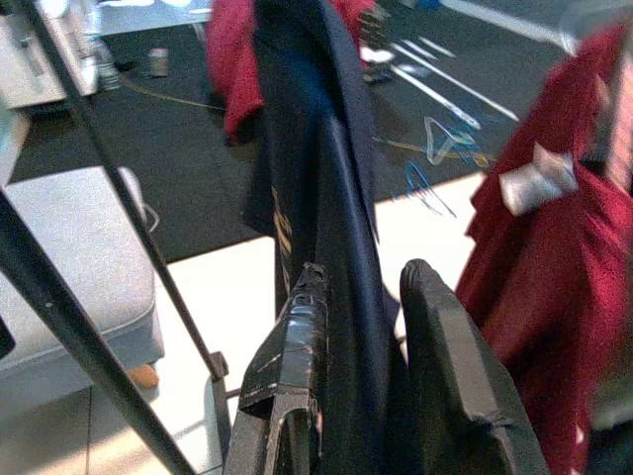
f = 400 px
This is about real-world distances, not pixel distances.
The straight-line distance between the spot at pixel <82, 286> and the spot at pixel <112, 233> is 135 millimetres.
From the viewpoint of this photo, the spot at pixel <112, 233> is 770 millimetres away.
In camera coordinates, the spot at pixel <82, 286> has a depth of 670 millimetres.
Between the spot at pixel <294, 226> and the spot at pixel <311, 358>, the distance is 112 millimetres.
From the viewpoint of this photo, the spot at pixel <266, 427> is 64 millimetres away.
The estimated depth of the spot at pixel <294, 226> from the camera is 180 millimetres.
